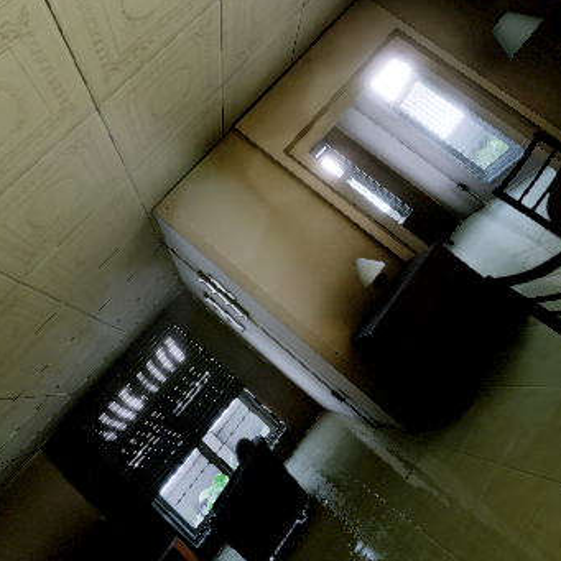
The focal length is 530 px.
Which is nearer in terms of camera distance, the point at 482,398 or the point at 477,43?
the point at 482,398

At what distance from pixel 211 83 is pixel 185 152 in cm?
73

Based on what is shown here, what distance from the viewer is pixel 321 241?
4.62m

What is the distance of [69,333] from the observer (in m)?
5.13

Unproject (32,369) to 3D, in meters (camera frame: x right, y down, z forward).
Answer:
(-2.30, 0.78, 4.96)

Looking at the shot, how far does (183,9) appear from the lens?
2635 millimetres

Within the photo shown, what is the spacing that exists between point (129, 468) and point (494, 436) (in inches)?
236

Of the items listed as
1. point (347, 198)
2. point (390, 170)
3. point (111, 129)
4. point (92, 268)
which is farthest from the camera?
point (390, 170)

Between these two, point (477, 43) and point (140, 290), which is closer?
point (477, 43)

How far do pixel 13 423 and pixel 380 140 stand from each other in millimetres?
6558

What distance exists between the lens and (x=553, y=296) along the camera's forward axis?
5.31 feet

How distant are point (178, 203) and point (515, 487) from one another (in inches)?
124

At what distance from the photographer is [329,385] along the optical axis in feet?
18.3

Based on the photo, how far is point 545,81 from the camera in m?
5.14

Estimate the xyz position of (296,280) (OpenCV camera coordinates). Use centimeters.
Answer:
(13, -3, 454)

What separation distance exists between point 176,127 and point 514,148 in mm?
4929

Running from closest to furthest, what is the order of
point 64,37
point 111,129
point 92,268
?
point 64,37 → point 111,129 → point 92,268

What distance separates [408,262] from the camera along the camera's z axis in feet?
15.2

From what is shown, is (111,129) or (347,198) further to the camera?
(347,198)

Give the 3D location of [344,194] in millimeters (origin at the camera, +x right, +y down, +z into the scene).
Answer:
(570, -794, 4708)

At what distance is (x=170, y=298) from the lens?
8.10 m

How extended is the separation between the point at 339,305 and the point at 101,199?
2133 mm

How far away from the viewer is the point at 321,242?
4618 mm
